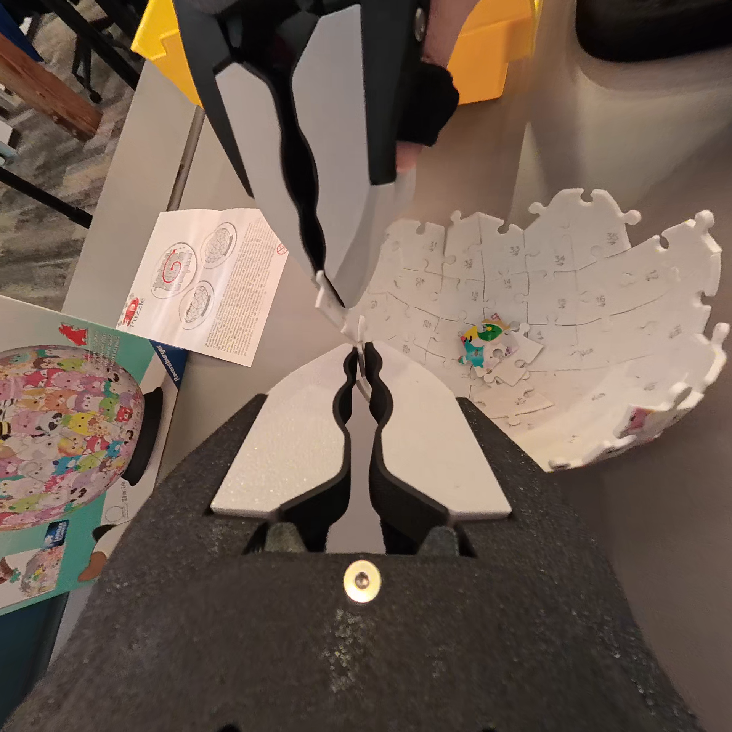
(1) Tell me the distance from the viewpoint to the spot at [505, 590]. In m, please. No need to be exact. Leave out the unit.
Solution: 0.05
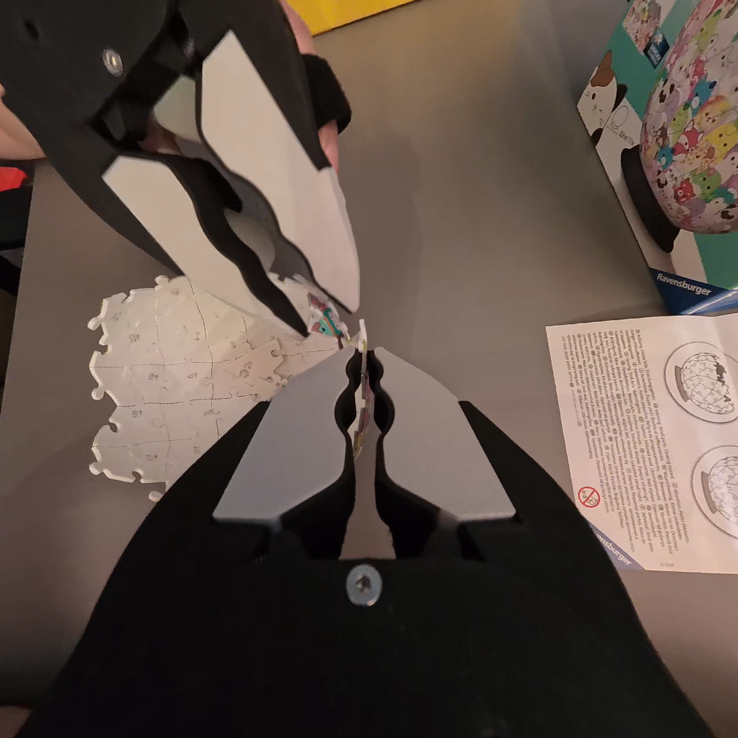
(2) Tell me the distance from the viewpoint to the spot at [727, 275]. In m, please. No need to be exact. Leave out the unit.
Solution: 0.17
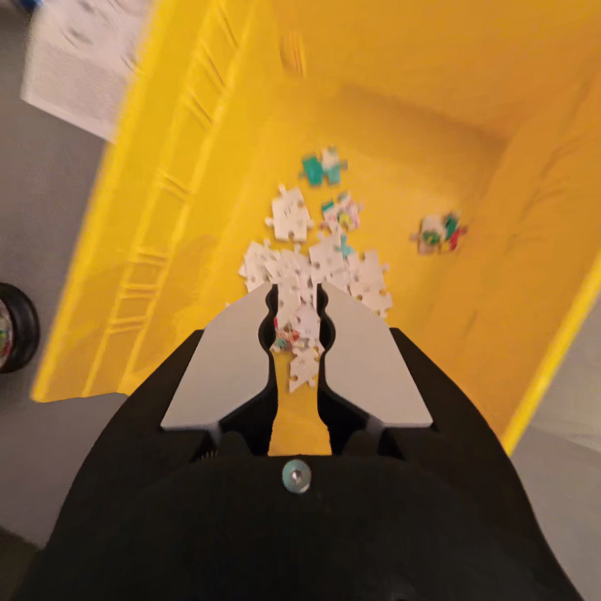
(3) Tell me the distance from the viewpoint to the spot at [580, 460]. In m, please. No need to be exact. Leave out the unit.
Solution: 0.19
